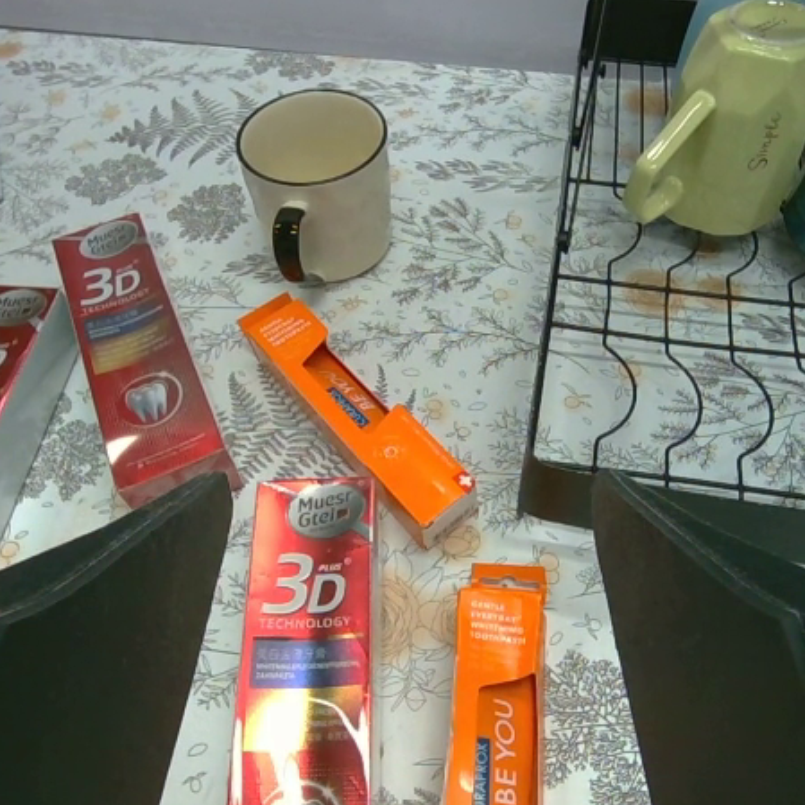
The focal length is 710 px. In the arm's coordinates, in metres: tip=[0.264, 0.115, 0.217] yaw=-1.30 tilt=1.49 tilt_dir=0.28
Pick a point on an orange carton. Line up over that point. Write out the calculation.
Orange carton: at (495, 723)
Where the gripper would land: (434, 703)
Error right in the image ≈ 0.026 m
Error up in the image ≈ -0.012 m
Image right, in the arm's axes = (cos(yaw), sin(yaw)) = (cos(-1.30), sin(-1.30)) = (0.267, -0.964)
Image up, in the arm's axes = (-sin(yaw), cos(yaw)) = (0.964, 0.267)
Move = error right * image right + error up * image up = 0.026 * (0.267, -0.964) + (-0.012) * (0.964, 0.267) = (-0.005, -0.028) m
Goal = tip + move = (0.264, 0.115) + (-0.005, -0.028) = (0.259, 0.087) m
Distance to move = sqrt((-0.005)^2 + (-0.028)^2) = 0.028 m
Lined up before the move (within 0.02 m)? 0.028 >= 0.02, so no
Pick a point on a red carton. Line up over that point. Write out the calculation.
Red carton: at (153, 407)
Where the gripper would land: (434, 703)
Error right in the image ≈ -0.143 m
Error up in the image ≈ 0.135 m
Image right, in the arm's axes = (cos(yaw), sin(yaw)) = (cos(-1.30), sin(-1.30)) = (0.267, -0.964)
Image up, in the arm's axes = (-sin(yaw), cos(yaw)) = (0.964, 0.267)
Move = error right * image right + error up * image up = -0.143 * (0.267, -0.964) + 0.135 * (0.964, 0.267) = (0.092, 0.174) m
Goal = tip + move = (0.264, 0.115) + (0.092, 0.174) = (0.356, 0.289) m
Distance to move = sqrt(0.092^2 + 0.174^2) = 0.197 m
Lined up before the move (within 0.02 m)? 0.197 >= 0.02, so no
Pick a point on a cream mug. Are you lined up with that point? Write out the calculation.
Cream mug: at (312, 147)
Where the gripper would land: (434, 703)
Error right in the image ≈ -0.071 m
Error up in the image ≈ 0.312 m
Image right, in the arm's axes = (cos(yaw), sin(yaw)) = (cos(-1.30), sin(-1.30)) = (0.267, -0.964)
Image up, in the arm's axes = (-sin(yaw), cos(yaw)) = (0.964, 0.267)
Move = error right * image right + error up * image up = -0.071 * (0.267, -0.964) + 0.312 * (0.964, 0.267) = (0.282, 0.152) m
Goal = tip + move = (0.264, 0.115) + (0.282, 0.152) = (0.546, 0.267) m
Distance to move = sqrt(0.282^2 + 0.152^2) = 0.320 m
Lined up (within 0.02 m)? 0.320 >= 0.02, so no
